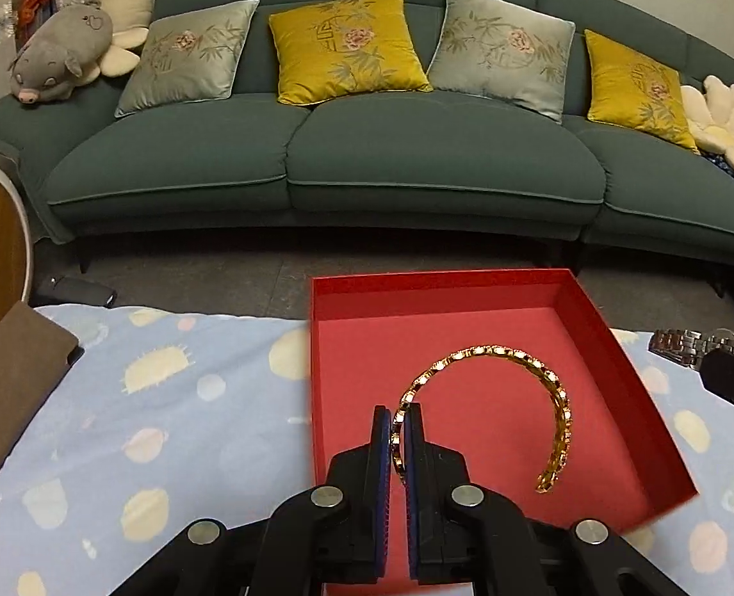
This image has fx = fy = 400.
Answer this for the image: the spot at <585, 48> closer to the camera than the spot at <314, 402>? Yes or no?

no

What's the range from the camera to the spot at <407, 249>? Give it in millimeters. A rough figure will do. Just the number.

1114

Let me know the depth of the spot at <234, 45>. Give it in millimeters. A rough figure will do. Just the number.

969

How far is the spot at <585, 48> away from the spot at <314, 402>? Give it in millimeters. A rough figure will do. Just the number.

1425

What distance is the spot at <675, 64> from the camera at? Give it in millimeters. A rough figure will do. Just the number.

1008

